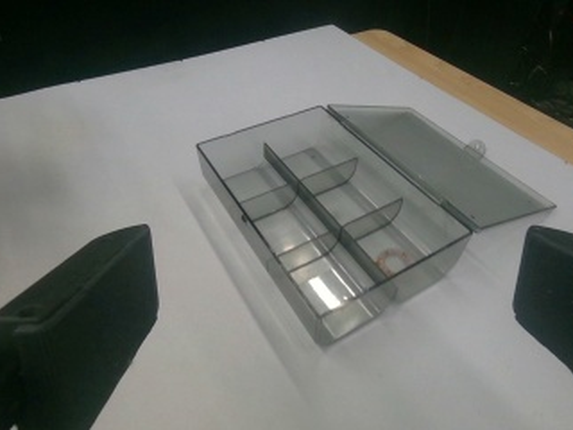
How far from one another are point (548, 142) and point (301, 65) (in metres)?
0.309

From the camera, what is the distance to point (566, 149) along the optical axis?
0.416m

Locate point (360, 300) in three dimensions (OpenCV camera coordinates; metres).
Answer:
(0.042, 0.049, 0.221)

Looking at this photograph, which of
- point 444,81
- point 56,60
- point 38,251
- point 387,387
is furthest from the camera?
point 56,60

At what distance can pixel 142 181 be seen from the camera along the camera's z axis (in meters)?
0.351

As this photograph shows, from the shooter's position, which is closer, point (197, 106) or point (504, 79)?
point (197, 106)

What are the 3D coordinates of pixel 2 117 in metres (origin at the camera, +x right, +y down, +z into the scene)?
(-0.304, -0.105, 0.418)

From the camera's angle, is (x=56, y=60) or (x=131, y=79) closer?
(x=131, y=79)

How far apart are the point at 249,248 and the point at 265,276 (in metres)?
0.030

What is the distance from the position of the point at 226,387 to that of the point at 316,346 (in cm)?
5.9

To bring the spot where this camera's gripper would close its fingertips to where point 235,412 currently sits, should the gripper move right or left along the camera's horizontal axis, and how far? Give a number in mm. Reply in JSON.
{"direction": "left", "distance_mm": 39}

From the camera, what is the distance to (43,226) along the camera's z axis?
0.312 metres

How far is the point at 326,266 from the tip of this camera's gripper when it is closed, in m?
0.176

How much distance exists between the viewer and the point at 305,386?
22.7 cm

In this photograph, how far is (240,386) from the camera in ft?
0.745

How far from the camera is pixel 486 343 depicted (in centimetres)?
24.7

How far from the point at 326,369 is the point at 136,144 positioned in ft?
0.934

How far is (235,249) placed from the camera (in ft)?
0.980

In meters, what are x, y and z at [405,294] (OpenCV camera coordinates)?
(0.079, 0.053, 0.257)

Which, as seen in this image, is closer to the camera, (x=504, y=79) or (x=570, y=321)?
(x=570, y=321)

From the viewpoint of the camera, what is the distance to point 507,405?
0.221 m

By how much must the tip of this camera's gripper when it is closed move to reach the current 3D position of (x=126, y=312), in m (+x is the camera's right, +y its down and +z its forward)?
(-0.041, 0.012, -0.037)

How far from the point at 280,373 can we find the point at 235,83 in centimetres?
36.2

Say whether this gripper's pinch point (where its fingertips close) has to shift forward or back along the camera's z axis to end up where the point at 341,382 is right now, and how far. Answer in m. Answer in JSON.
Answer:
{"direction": "forward", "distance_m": 0.117}

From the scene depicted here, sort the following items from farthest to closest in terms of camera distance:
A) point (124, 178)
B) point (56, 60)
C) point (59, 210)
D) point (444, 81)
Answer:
1. point (56, 60)
2. point (444, 81)
3. point (124, 178)
4. point (59, 210)

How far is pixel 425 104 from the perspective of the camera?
44.9 centimetres

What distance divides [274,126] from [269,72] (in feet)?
0.629
